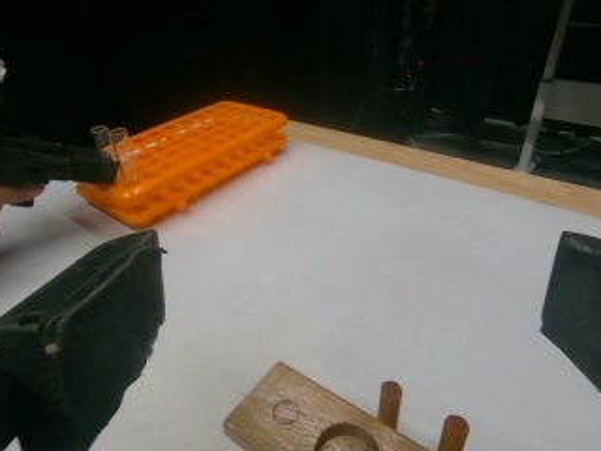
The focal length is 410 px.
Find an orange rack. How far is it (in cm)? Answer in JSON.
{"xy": [188, 155], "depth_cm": 44.7}
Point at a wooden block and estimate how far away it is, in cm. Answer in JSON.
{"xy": [290, 416], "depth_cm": 15.5}
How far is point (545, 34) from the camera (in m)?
1.676
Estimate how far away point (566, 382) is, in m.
0.253
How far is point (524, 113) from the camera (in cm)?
195.0
